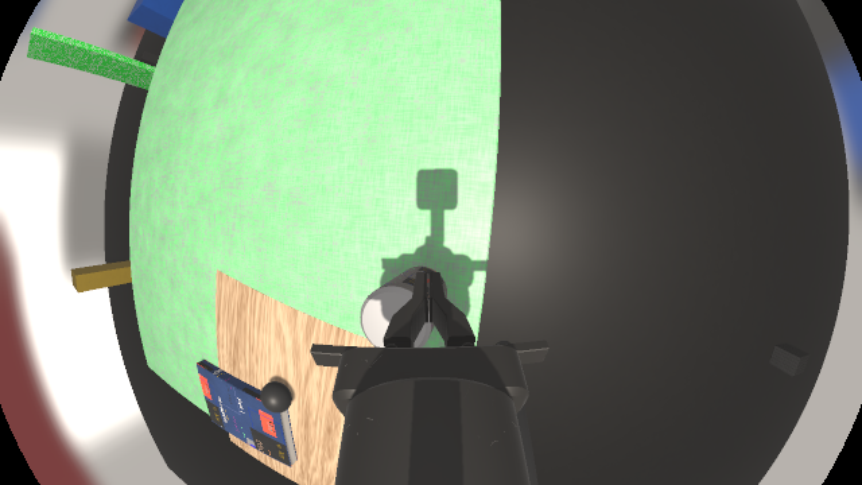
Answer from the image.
What forward distance along the tool axis separates the fingertips from the can? Give it in cm.
Answer:
That'd be 3.9 cm.
How should I move, left or right, to get my gripper in line with the ball?
Answer:
That's left.
How far must the jaws travel forward to reach the level of the ball? Give it in cm.
Answer:
5.3 cm along the approach axis.
Which side of the fingers is the point at (376,282) on, and how far over? Give it in cm.
Answer:
6.7 cm left, more or less.
Could you work out how far sideways the hand must move to line up with the can? Give it in cm.
Answer:
I'd say 3.3 cm left.
How far laterally do the gripper fingers have to travel to be aligned with the point at (298,412)? Give it in cm.
Answer:
I'd say 23.8 cm left.
distance left right from fingers to the point at (271,104)? Give it in cm.
Answer:
Around 25.6 cm left.
Seen from my wrist camera, is the ball above or below my line, and how far? Give it in cm.
Answer:
It's 28.9 cm down.
